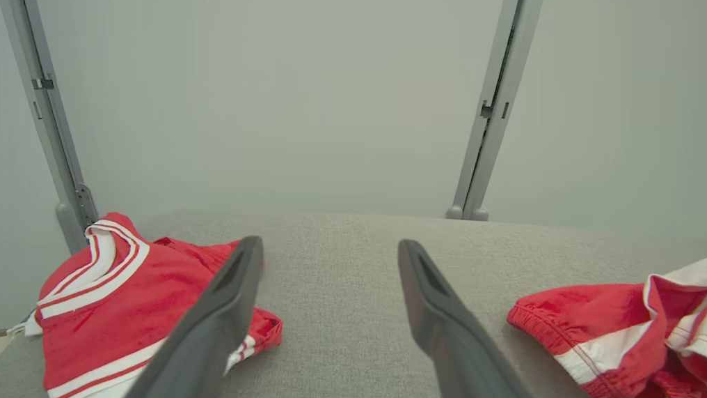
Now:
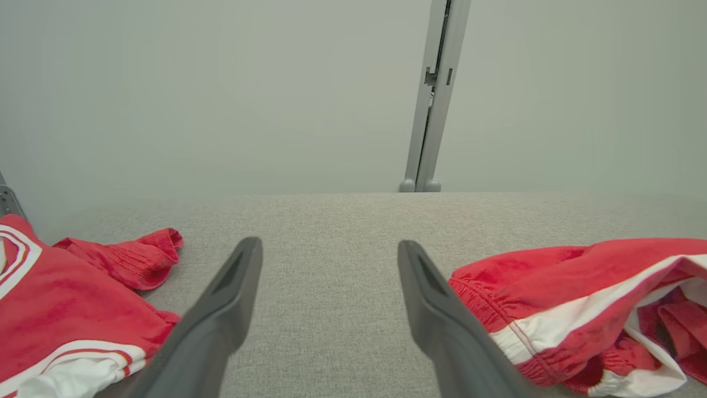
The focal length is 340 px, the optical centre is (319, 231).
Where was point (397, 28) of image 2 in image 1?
[458, 63]
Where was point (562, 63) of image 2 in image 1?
[621, 103]
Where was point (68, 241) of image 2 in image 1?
[167, 240]
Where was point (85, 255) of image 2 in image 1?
[185, 253]
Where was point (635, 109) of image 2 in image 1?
[694, 152]
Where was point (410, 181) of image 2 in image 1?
[458, 208]
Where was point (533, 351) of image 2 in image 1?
[597, 372]
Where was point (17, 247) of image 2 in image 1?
[126, 241]
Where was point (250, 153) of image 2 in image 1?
[307, 171]
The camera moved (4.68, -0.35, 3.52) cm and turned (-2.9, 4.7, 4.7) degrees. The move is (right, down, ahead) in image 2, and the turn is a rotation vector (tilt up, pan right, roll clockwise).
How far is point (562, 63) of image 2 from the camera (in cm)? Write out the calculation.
Match in image 1: (621, 103)
Lens distortion: too large to triangulate
Depth by eye ≈ 71.8 cm
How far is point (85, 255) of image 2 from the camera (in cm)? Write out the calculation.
Match in image 1: (185, 253)
Lens distortion: small
With the camera's turn undone = (185, 253) rotated by (2.9, -4.7, -4.7) degrees = (154, 249)
Shift in x = 154 - 85 = 69 px
Pixels from centre = 154 - 319 = -165 px
Depth = (focal length * move right - pixels from centre * move ahead) / shift = (340 * 4.68 - (-165) * 3.52) / 69 = (1591.2 - (-580.8)) / 69 = 2172 / 69 = 31.5 cm
